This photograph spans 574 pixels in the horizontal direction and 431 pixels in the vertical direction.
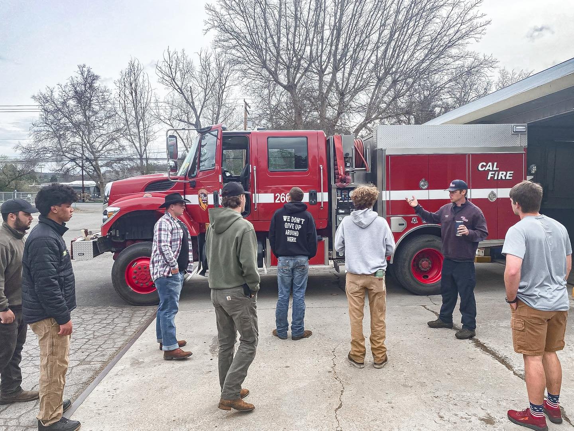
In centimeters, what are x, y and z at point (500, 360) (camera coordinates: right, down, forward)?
(223, 151, 411)

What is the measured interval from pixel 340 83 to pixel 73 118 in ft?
89.7

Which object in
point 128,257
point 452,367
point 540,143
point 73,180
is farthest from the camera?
point 73,180

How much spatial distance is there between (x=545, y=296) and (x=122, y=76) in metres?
41.4

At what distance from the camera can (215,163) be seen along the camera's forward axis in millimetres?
6547

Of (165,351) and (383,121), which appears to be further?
(383,121)

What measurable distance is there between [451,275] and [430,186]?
81.2 inches

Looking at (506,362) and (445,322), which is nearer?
(506,362)

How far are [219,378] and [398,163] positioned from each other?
4598mm

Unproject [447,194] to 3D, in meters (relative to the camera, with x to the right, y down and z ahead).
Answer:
(2.70, -0.34, 6.63)

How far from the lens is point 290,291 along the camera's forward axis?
5137 millimetres

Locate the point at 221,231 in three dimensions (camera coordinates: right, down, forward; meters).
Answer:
(-0.53, 0.13, 3.21)

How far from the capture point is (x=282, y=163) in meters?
6.56

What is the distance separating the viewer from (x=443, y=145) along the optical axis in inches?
259

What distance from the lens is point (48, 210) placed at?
296cm

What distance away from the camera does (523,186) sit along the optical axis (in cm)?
294

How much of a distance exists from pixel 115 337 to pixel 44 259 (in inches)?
105

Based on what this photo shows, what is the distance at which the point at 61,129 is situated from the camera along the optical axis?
35.5 m

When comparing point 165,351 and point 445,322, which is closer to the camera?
point 165,351

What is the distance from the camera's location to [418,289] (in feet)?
22.2

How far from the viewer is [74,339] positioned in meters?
5.03

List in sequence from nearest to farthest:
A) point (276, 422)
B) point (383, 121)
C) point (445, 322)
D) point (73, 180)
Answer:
point (276, 422)
point (445, 322)
point (383, 121)
point (73, 180)

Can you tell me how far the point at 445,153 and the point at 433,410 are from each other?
4.50m
